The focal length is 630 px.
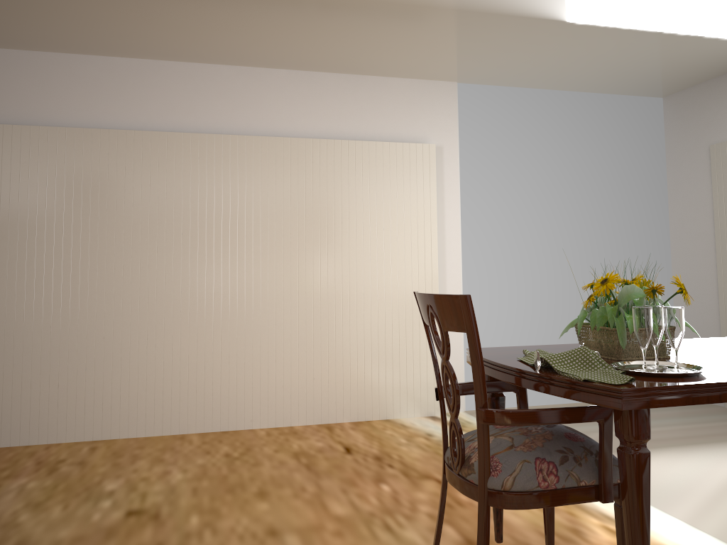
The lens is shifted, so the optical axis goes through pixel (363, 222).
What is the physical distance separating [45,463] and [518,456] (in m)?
2.96

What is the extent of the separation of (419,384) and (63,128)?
114 inches

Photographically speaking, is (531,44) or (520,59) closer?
(531,44)

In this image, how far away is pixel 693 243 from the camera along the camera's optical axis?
4921 mm

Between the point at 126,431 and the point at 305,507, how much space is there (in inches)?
67.7

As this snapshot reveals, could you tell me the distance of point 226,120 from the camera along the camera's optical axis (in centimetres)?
430

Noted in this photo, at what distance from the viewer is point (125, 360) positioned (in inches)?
155

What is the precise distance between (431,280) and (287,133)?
146 cm

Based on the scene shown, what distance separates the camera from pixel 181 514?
2641mm

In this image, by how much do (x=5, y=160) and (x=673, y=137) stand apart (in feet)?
16.2

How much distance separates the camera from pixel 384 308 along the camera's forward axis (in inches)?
173

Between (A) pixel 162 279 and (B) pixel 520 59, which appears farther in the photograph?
(B) pixel 520 59

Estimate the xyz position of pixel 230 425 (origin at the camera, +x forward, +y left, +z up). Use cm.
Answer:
(407, 86, -132)

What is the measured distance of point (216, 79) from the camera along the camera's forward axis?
14.1 ft

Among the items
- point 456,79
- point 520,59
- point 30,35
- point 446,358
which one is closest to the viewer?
point 446,358

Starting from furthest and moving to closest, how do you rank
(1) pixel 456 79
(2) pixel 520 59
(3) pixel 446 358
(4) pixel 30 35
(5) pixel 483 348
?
1. (1) pixel 456 79
2. (2) pixel 520 59
3. (4) pixel 30 35
4. (5) pixel 483 348
5. (3) pixel 446 358

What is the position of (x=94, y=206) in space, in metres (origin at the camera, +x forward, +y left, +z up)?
(3.97, 1.70, 0.10)

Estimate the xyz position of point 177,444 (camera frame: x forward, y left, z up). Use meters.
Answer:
(3.75, 1.11, -1.33)

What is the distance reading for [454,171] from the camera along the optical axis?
4.70 metres

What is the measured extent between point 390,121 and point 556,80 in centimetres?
131

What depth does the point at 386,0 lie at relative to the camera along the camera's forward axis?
334 centimetres

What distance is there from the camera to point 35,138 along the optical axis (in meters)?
3.92
